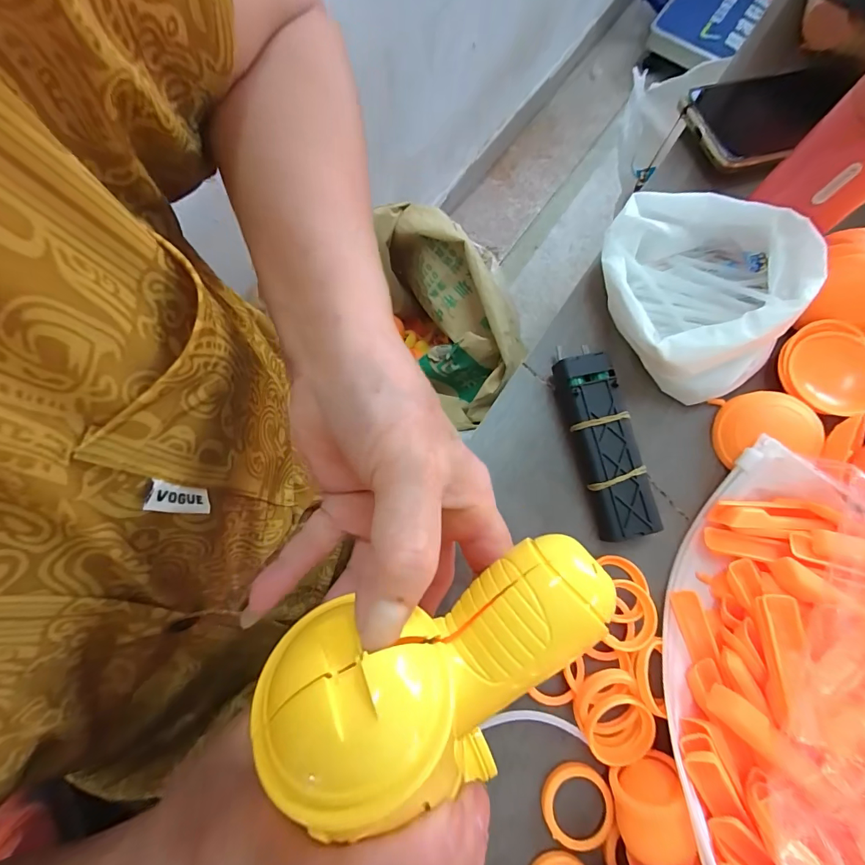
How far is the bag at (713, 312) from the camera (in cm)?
24.9
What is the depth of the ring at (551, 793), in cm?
20.4
